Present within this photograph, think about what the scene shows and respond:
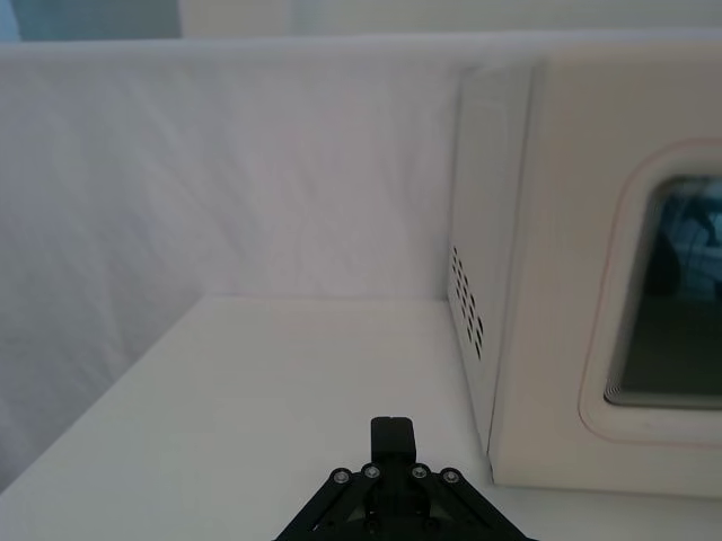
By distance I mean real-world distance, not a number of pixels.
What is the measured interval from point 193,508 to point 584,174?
0.272 metres

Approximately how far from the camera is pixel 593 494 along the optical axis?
0.261 meters

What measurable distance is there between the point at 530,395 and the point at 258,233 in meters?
0.371

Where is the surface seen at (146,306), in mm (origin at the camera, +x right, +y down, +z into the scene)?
(-276, 45, 562)

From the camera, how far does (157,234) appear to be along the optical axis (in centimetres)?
52.6

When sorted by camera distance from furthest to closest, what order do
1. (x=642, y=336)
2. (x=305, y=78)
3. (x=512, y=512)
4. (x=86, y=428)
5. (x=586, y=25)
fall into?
(x=586, y=25), (x=305, y=78), (x=86, y=428), (x=512, y=512), (x=642, y=336)

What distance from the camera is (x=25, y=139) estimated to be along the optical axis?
495 mm

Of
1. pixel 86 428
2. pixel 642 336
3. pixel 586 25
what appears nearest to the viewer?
pixel 642 336

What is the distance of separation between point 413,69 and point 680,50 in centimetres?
30.6

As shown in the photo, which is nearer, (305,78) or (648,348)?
(648,348)

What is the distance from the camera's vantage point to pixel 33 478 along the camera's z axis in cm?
27.7

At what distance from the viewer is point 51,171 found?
0.507 metres

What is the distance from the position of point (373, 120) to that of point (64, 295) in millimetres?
446

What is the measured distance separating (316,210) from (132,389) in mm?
257

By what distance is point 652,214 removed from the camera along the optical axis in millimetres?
197

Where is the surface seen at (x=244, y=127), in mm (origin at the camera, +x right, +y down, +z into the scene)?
(-129, -152, 477)

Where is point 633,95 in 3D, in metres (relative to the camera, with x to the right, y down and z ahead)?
(0.108, -0.071, 0.178)

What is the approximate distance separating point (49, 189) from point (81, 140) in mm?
77

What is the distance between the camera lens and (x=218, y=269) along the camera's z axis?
1.765 ft

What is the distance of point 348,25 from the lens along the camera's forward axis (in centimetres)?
54.5

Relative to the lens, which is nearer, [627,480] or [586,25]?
[627,480]

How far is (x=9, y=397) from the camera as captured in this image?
0.634 meters

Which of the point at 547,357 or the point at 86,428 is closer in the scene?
the point at 547,357
